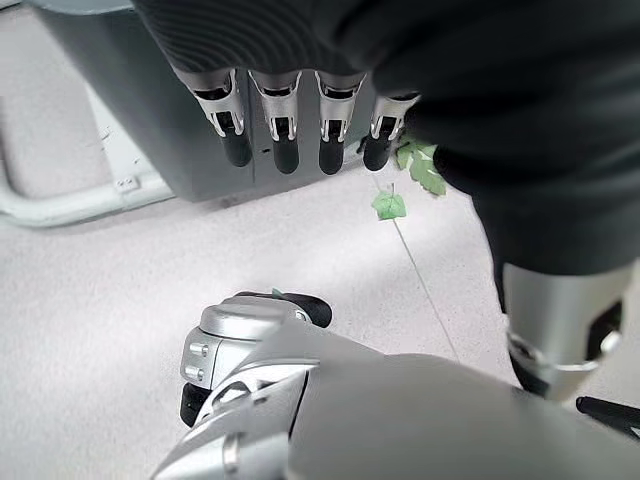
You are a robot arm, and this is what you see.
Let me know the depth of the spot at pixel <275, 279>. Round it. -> 62 cm, roughly.
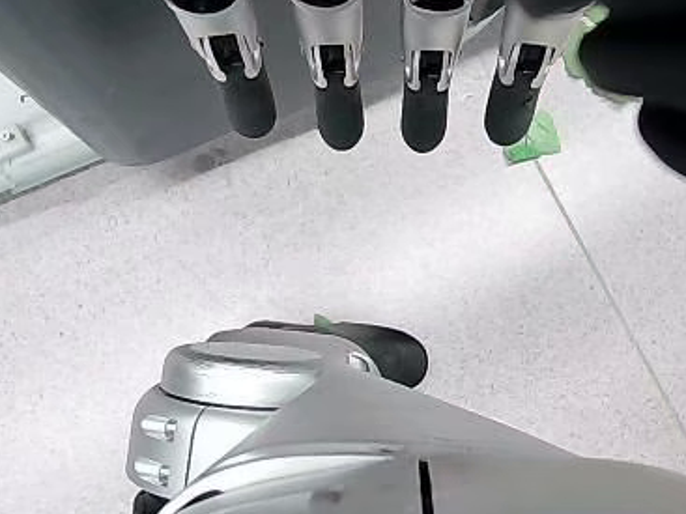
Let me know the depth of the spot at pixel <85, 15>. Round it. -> 36 cm, roughly.
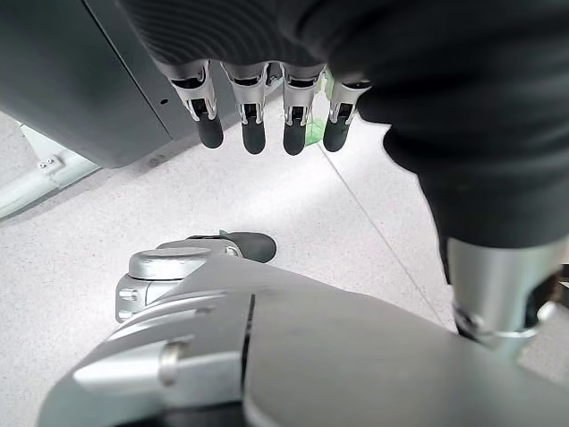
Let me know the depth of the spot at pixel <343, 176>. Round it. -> 65 cm, roughly.
